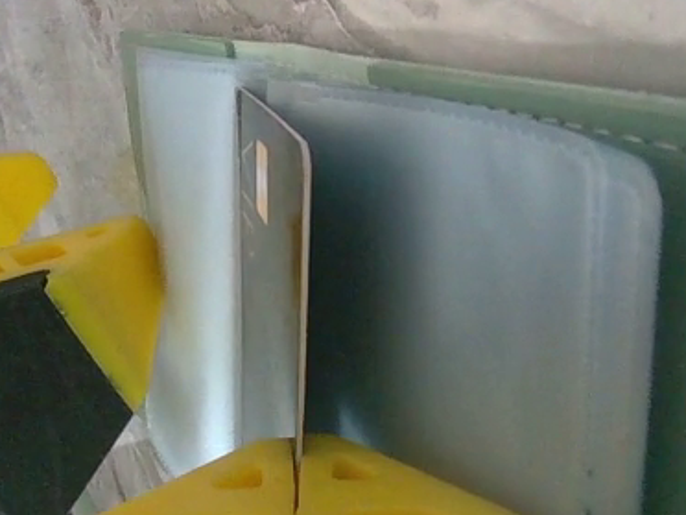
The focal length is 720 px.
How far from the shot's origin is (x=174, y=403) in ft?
0.600

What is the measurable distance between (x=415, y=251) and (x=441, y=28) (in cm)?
2.8

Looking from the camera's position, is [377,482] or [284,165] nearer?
[377,482]

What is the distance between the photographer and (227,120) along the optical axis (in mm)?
136

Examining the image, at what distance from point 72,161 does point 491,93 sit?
20.9 cm

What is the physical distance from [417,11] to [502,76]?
0.057 feet

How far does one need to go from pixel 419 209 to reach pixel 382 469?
3.1cm

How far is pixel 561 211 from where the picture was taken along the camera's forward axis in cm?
7.2

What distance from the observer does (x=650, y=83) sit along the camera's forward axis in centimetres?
6.6

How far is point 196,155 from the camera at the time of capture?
15.1 centimetres

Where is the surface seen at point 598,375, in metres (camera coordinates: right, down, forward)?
(0.024, 0.011, 0.072)

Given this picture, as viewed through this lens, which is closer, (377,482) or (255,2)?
(377,482)

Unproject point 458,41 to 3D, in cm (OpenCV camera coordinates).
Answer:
(1.4, -2.6, 8.5)

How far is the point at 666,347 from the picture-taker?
0.223 ft

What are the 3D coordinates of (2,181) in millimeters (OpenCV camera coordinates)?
(-114, -25, 232)

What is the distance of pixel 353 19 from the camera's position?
0.102 metres

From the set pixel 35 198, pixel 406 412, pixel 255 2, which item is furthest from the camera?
pixel 35 198

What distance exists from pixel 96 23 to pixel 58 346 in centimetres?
11.9

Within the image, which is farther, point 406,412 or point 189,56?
point 189,56

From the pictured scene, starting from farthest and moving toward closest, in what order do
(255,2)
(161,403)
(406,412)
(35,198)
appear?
1. (35,198)
2. (161,403)
3. (255,2)
4. (406,412)

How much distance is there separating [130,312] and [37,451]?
3.2 cm

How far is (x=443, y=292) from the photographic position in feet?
0.290

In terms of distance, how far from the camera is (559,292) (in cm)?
7.4
